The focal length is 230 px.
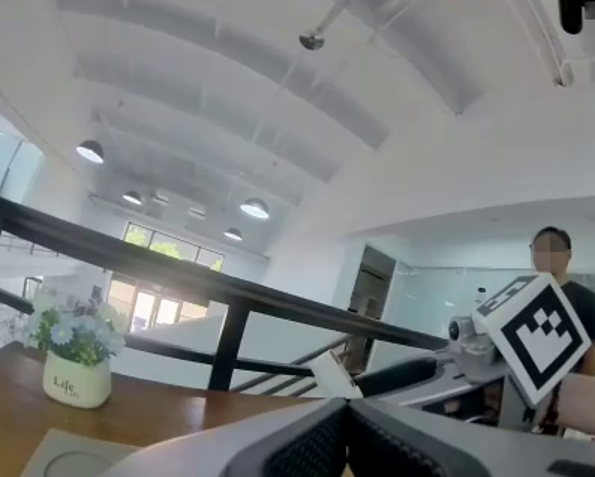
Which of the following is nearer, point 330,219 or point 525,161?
point 525,161

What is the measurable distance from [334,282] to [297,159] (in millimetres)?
2455

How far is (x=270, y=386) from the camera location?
188.0cm

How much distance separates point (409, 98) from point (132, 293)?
22.119 ft

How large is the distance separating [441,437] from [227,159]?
18.144 feet

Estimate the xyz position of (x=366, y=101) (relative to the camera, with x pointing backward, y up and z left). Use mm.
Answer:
(-2965, 1956, -879)

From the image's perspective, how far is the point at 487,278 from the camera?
2731mm

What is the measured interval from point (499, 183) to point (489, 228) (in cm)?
130.8

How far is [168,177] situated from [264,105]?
11.438 feet

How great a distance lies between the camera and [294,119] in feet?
11.955

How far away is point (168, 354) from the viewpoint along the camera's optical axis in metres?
0.514

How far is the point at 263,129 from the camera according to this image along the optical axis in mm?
4050

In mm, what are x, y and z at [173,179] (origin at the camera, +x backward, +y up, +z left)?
(-5739, 1591, 3184)

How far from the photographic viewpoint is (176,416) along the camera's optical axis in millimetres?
322

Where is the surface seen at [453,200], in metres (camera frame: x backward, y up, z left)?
(-1.913, 0.436, -1.476)

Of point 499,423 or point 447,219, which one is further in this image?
point 447,219

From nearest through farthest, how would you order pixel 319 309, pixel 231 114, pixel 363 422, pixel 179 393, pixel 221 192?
pixel 363 422 → pixel 179 393 → pixel 319 309 → pixel 231 114 → pixel 221 192

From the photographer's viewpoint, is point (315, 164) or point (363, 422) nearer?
point (363, 422)

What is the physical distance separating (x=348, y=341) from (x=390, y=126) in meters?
3.132

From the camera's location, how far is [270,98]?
338.2 centimetres

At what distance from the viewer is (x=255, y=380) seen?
179.9 cm

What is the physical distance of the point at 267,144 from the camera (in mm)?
4328

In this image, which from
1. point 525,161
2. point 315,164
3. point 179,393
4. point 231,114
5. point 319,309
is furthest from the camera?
point 315,164
